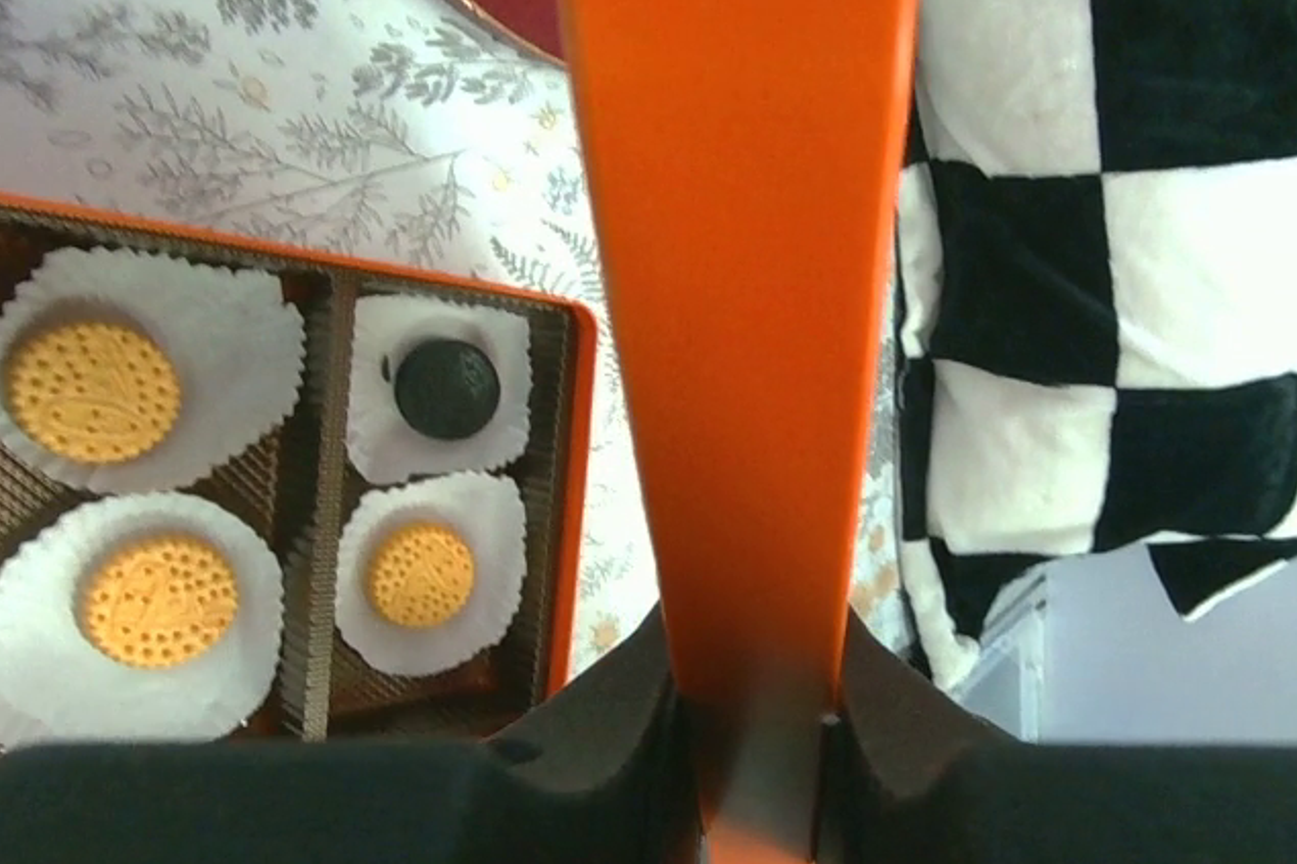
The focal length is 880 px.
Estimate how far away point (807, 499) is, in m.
0.070
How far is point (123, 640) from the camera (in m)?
0.308
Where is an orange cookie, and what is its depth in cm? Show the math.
Position in the image: (158, 611)
Edge pixels: (159, 538), (159, 666)
Apparent span = 666 - 538 = 128 px
Actual span ≈ 4.8 cm
Distance = focal length × actual span / apparent span = 880 × 4.8 / 128 = 33.0 cm
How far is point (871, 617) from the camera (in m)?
0.693
